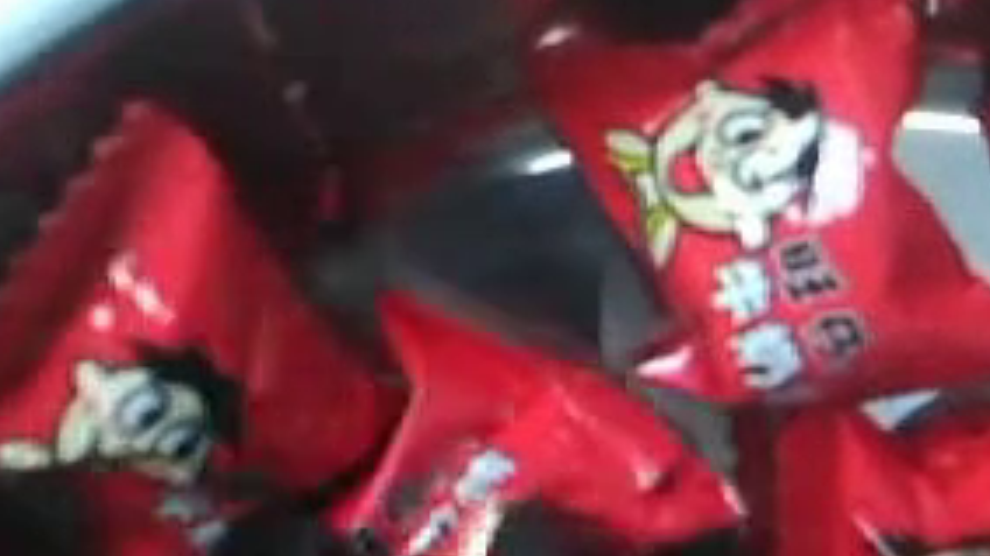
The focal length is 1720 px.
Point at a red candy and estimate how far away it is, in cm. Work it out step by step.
Position in the image: (816, 281)
Endpoints: (722, 24), (866, 396)
Size in pixels = √((866 − 722)² + (396 − 24)²) = 399 px
Actual size ≈ 2.8 cm
Distance from the camera = focal length × actual size / size in pixels = 1720 × 2.8 / 399 = 12.1 cm
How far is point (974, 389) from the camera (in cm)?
12.8
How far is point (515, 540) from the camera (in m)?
0.110
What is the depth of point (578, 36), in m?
0.124
